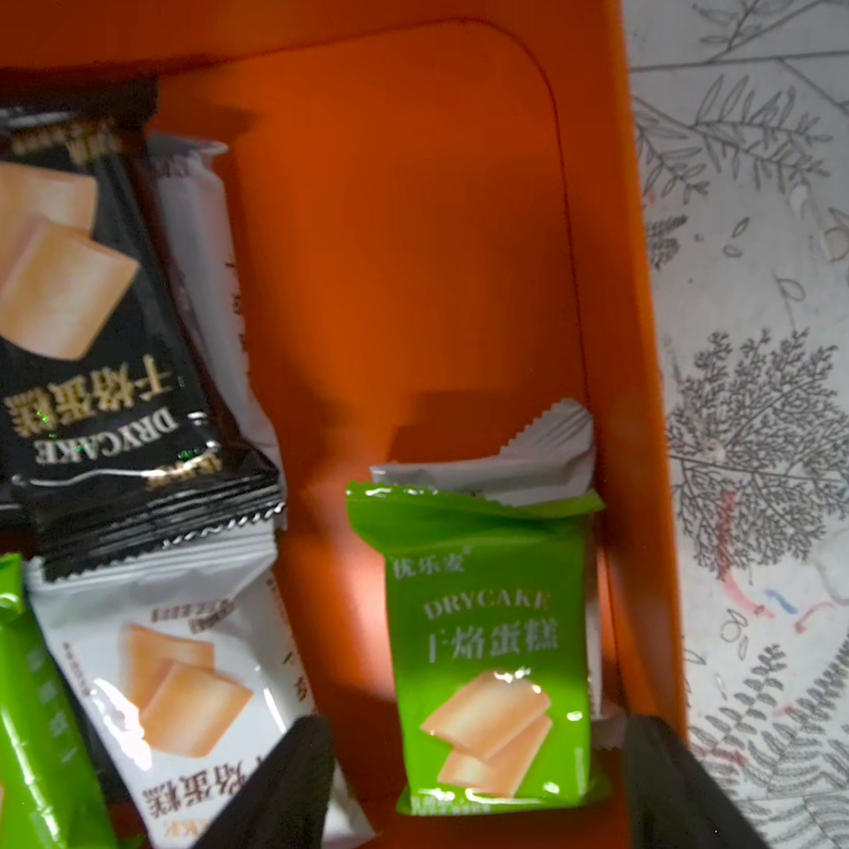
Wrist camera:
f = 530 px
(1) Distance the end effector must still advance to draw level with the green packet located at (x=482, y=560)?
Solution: 2.8 centimeters ahead.
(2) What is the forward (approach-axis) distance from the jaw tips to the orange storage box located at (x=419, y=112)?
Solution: 7.8 centimeters.
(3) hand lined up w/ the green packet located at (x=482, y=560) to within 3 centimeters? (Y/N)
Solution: Y
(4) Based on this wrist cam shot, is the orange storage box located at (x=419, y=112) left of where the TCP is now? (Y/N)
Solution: Y
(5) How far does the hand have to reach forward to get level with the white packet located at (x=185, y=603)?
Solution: The white packet located at (x=185, y=603): 2.2 centimeters.
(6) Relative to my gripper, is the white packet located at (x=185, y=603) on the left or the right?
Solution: Confirmed: left.
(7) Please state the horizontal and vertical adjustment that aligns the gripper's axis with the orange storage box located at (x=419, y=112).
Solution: Shift 1.5 centimeters to the left and 9.8 centimeters up.
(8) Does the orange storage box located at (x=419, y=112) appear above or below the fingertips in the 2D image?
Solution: In the 2D image, the orange storage box located at (x=419, y=112) is above the fingertips.
